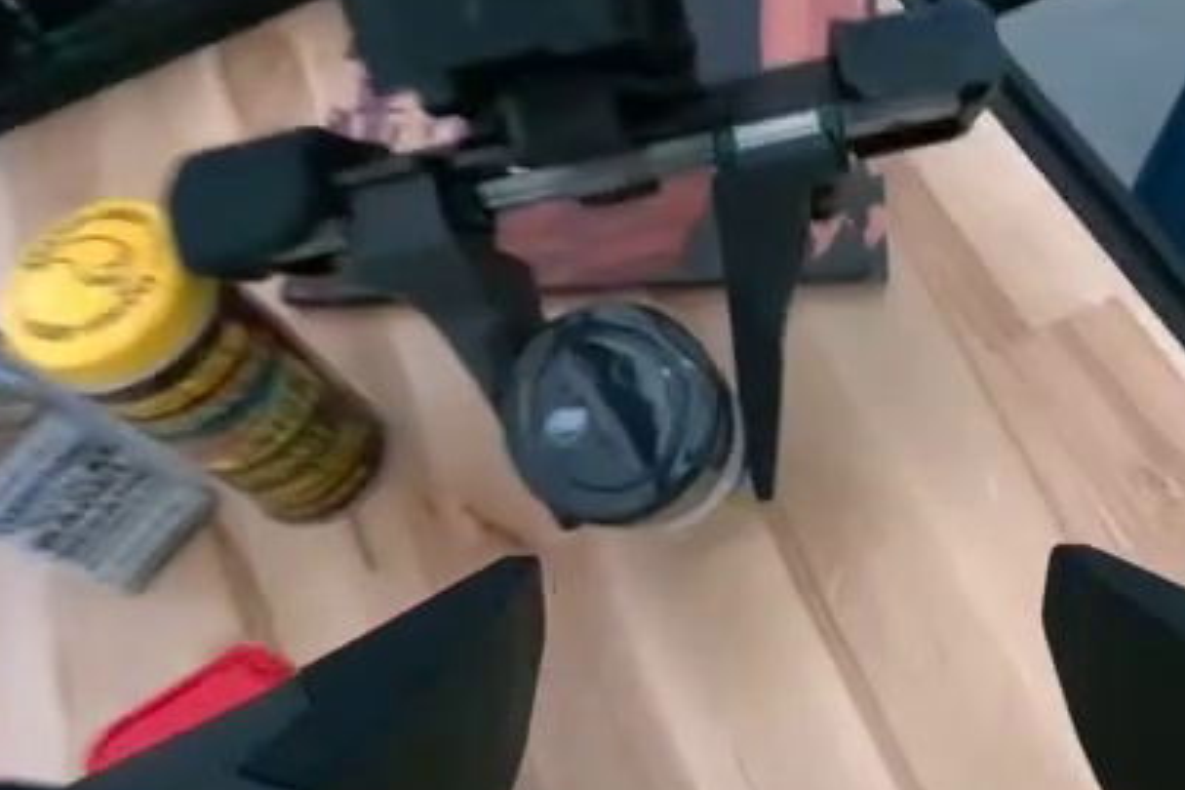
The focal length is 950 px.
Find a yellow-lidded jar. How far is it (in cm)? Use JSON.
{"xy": [147, 335], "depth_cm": 21.9}
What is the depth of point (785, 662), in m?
0.268
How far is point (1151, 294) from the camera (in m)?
0.301
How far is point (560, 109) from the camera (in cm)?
20.1
